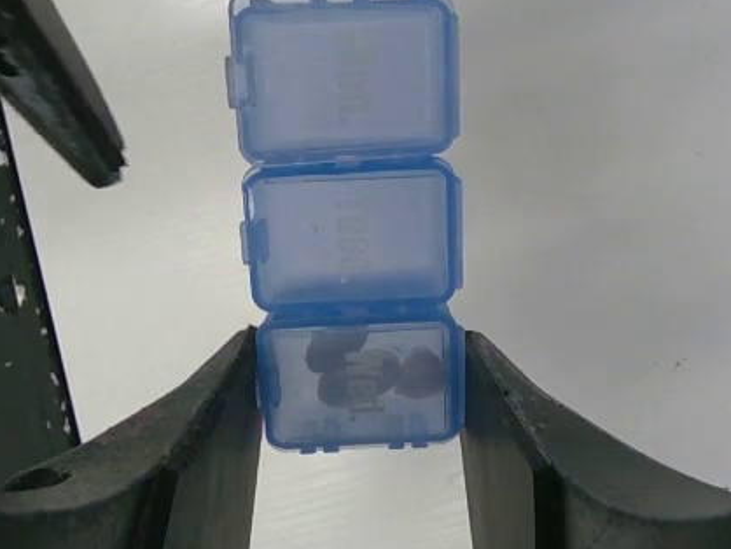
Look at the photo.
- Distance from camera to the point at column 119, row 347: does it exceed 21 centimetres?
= Yes.
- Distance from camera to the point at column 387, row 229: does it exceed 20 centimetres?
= No.
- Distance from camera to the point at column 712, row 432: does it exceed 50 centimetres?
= No.
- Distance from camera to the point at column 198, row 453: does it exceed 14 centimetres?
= No.
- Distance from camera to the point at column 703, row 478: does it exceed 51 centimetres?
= No.
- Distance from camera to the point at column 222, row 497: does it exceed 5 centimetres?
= Yes.
